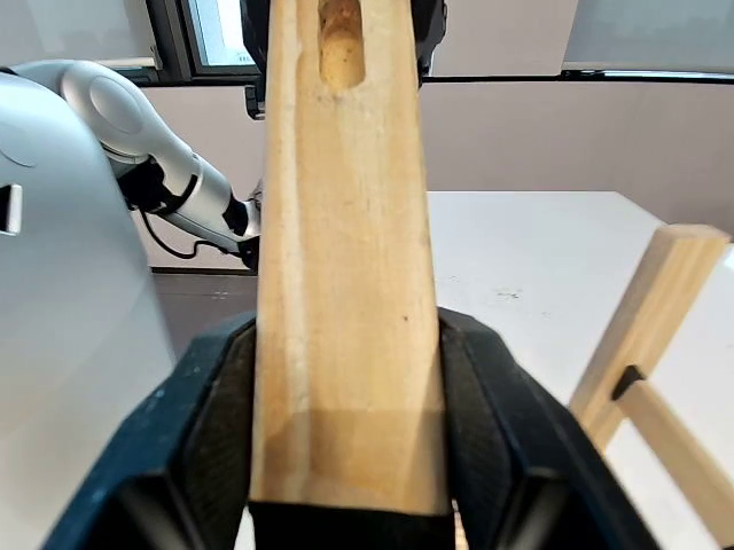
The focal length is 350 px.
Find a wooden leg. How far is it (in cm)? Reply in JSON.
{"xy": [348, 434], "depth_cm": 7.1}
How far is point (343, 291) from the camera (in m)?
0.080
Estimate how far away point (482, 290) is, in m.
0.541
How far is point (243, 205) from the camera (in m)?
0.435
